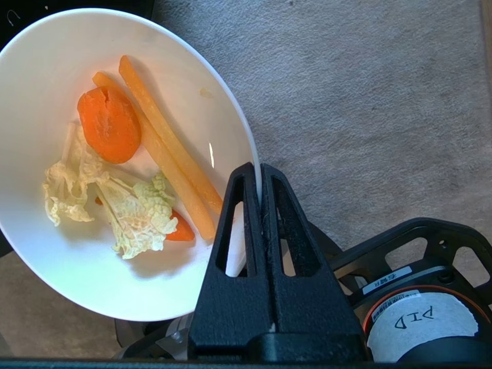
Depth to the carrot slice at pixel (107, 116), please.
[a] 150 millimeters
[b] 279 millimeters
a
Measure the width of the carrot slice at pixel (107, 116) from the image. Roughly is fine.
27 millimeters
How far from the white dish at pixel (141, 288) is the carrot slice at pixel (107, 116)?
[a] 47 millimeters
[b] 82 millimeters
b
